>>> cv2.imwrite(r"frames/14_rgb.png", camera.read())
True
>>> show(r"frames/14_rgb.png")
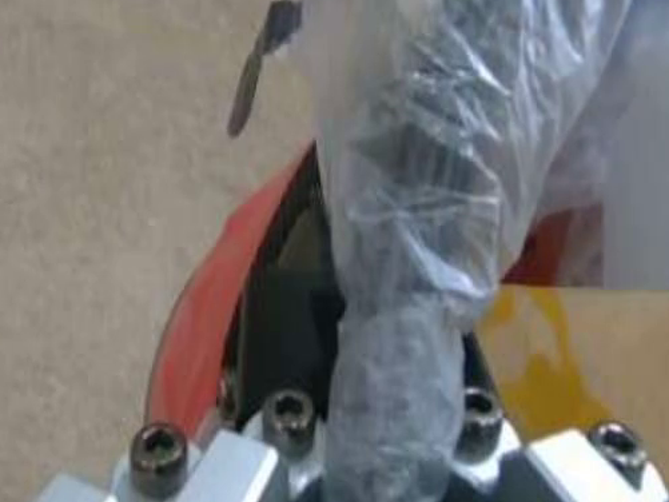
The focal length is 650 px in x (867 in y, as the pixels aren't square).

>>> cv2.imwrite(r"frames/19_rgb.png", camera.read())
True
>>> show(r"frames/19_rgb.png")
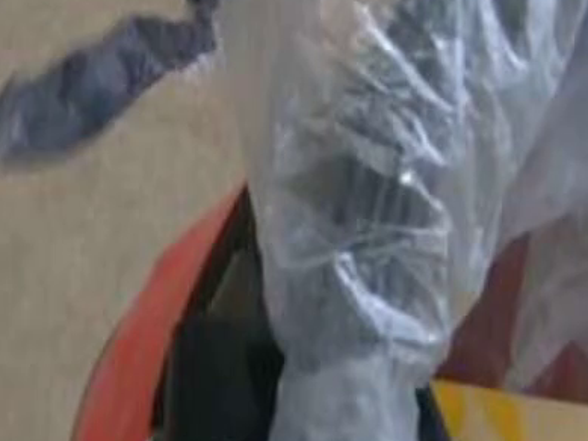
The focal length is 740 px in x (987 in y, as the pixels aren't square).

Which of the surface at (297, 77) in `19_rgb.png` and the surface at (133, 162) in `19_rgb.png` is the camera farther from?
surface at (133, 162) in `19_rgb.png`

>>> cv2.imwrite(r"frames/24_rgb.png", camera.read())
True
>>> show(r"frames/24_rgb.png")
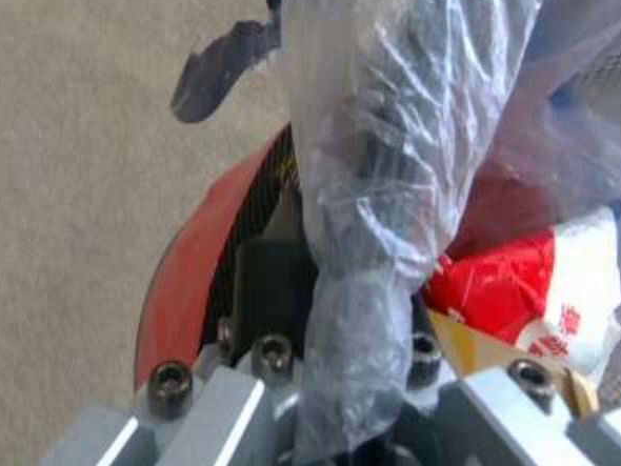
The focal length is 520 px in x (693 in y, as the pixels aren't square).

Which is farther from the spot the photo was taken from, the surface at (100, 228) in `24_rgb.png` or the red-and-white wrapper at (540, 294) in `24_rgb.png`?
surface at (100, 228) in `24_rgb.png`

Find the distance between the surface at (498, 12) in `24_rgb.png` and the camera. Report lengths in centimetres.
9.1

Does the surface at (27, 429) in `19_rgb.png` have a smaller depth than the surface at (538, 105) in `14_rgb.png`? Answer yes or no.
No.

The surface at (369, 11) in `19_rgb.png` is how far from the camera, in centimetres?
9.0

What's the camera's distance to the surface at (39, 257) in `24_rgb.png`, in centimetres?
46.0

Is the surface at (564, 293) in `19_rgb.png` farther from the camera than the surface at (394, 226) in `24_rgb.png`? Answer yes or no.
Yes.

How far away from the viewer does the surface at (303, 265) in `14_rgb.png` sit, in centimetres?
13.3

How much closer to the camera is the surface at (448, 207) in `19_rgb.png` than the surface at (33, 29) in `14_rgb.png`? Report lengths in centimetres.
55.0

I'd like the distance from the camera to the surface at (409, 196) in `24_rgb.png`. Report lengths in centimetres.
9.1

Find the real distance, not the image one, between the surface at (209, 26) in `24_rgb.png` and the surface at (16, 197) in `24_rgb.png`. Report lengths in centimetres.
32.5

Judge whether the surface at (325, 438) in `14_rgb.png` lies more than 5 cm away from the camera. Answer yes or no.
Yes.

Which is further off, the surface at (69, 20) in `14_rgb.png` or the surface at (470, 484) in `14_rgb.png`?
surface at (69, 20) in `14_rgb.png`

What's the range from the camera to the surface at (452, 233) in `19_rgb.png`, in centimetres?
9.5

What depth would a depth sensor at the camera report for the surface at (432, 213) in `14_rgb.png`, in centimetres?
9.3

